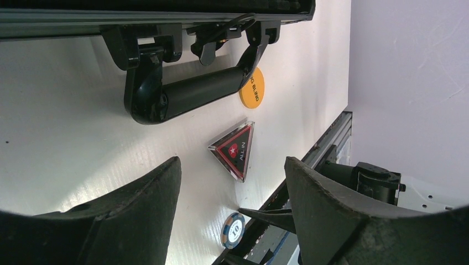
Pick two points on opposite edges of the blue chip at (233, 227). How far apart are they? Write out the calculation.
Physical size ≈ 4.0 cm
Edges: (225, 248), (239, 213)
Apparent size = sqrt((239 - 225)^2 + (248 - 213)^2) = 38 px
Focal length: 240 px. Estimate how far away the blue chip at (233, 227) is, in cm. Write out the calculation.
Depth = focal length * physical size / apparent size = 240 * 4.0 / 38 = 25.3 cm
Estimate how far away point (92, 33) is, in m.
0.11
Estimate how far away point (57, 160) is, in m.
0.13
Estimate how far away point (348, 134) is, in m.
0.73
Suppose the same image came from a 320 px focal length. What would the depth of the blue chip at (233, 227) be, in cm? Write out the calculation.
Depth = focal length * physical size / apparent size = 320 * 4.0 / 38 = 33.7 cm
